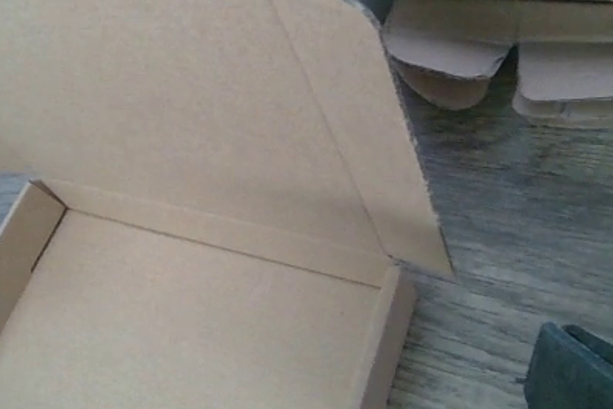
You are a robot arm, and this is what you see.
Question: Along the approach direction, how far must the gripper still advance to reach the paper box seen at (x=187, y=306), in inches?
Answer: I'd say 5.6in.

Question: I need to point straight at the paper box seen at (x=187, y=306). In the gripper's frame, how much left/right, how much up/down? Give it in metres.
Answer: You'd move 0.029m to the left and 0.108m down.

